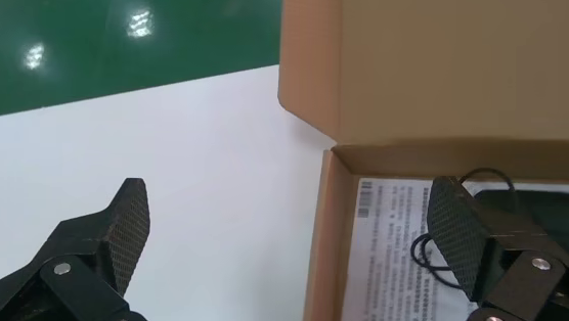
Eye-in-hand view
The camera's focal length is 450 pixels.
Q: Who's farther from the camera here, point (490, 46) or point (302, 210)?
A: point (302, 210)
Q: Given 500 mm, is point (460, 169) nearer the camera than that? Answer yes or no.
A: yes
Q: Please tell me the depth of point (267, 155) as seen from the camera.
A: 419 mm
